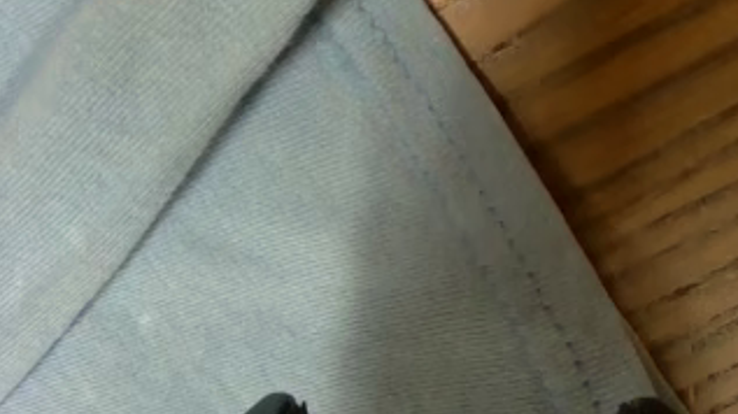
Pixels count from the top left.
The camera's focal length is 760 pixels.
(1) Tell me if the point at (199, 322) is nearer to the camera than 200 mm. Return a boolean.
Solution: True
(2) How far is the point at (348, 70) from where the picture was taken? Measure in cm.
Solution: 12.1 cm
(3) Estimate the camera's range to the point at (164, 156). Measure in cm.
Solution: 13.4 cm
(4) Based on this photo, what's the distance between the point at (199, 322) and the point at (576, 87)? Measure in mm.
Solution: 81 mm
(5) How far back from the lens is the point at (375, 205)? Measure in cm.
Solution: 12.9 cm
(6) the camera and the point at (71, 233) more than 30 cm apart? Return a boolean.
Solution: False
